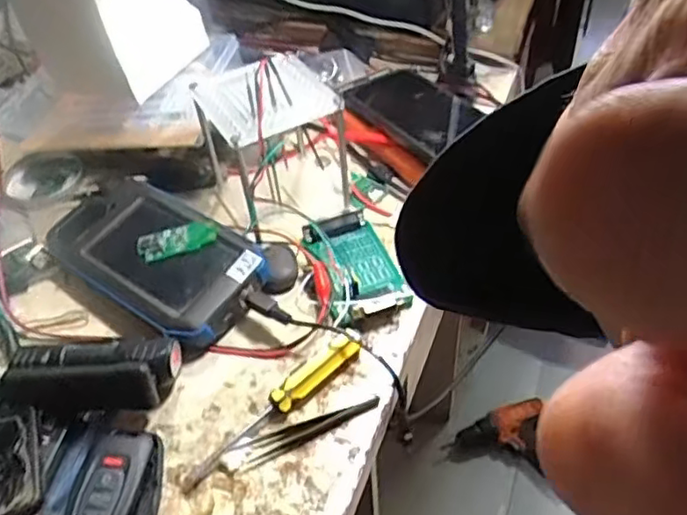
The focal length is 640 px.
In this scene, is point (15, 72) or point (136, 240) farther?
point (15, 72)

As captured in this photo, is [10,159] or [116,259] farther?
[10,159]

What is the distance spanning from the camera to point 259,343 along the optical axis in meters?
0.46

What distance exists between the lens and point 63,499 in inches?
15.09

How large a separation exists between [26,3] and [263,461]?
379 mm

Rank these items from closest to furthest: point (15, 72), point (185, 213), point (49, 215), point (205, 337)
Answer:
1. point (205, 337)
2. point (185, 213)
3. point (49, 215)
4. point (15, 72)

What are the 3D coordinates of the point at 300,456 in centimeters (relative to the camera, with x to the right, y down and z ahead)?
(-2.6, 12.4, 39.7)

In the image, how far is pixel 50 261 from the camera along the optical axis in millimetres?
509

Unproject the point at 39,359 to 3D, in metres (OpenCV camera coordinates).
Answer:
(-0.192, 0.064, 0.411)

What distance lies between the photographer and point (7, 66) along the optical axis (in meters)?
0.64

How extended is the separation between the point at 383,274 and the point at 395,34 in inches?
13.07

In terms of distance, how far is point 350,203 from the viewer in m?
0.54

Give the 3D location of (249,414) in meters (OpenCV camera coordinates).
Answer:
(-0.061, 0.103, 0.420)

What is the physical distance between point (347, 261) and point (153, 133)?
19.3cm

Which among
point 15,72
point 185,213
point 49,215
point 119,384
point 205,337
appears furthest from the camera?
point 15,72

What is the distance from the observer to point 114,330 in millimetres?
469

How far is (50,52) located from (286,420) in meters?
0.34

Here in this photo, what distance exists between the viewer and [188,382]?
17.25 inches

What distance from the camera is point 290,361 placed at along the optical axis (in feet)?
1.46

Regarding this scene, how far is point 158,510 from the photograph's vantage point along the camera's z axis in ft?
1.24

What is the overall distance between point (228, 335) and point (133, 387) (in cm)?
7.7

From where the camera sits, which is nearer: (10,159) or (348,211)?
(348,211)

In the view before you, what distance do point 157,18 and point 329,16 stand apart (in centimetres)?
19.9
